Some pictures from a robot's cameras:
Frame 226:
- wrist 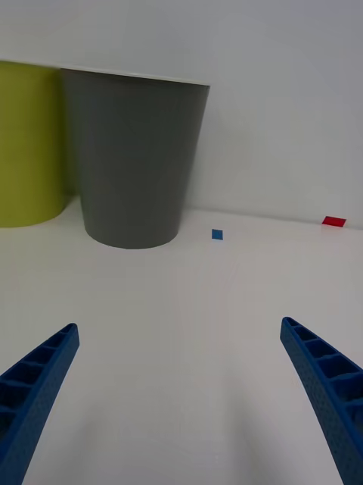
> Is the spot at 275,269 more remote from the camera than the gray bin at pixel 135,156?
Yes
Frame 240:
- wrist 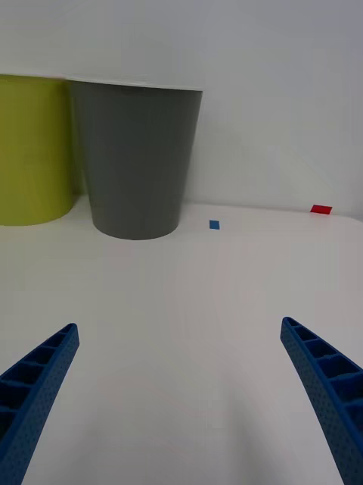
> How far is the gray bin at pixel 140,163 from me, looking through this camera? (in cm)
42.5 centimeters
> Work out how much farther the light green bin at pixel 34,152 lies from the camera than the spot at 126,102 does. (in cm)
8.2 centimeters
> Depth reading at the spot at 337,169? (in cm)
62.3 centimeters
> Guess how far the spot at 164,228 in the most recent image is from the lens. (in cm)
51.1 centimeters
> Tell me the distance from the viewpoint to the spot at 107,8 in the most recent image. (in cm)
49.1 centimeters
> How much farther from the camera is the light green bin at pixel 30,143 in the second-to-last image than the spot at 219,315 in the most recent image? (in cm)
6.5 centimeters
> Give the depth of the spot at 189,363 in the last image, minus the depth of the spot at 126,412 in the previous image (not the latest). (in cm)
5.7 centimeters
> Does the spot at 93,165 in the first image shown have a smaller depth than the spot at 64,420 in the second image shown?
No
